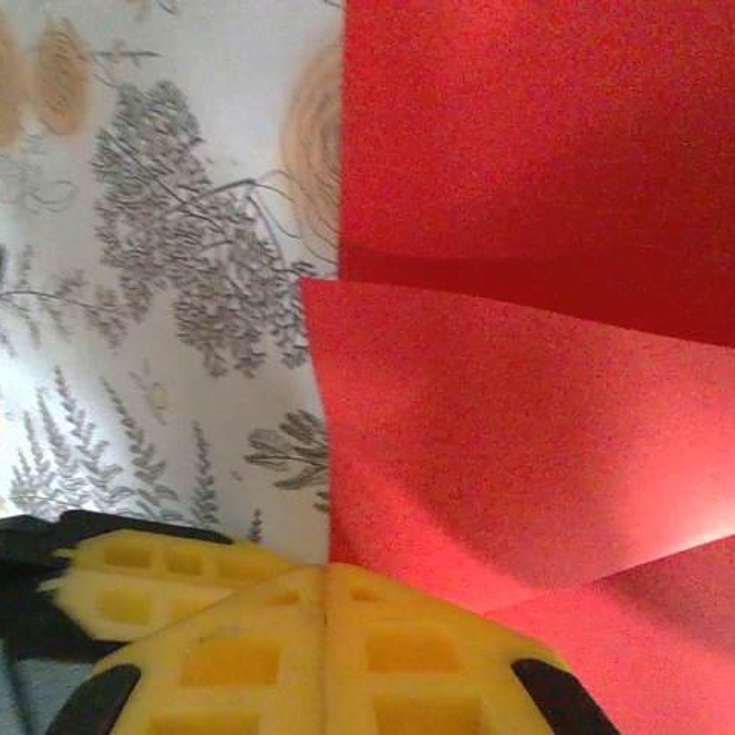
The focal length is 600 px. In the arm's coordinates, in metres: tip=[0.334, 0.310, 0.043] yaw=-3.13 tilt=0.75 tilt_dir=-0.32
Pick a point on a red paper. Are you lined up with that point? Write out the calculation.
Red paper: at (521, 452)
Spot straight below the gripper: (405, 538)
Offset right in the image ≈ 0.021 m
Offset up in the image ≈ 0.022 m
Image right, in the arm's axes = (cos(yaw), sin(yaw)) = (cos(-3.13), sin(-3.13)) = (-1.000, -0.012)
Image up, in the arm's axes = (-sin(yaw), cos(yaw)) = (0.012, -1.000)
Move = offset right * image right + offset up * image up = 0.021 * (-1.000, -0.012) + 0.022 * (0.012, -1.000) = (-0.021, -0.022) m
Goal = tip + move = (0.334, 0.310) + (-0.021, -0.022) = (0.313, 0.288) m
Distance to move = sqrt((-0.021)^2 + (-0.022)^2) = 0.030 m
Lined up (within 0.02 m)? 0.030 >= 0.02, so no
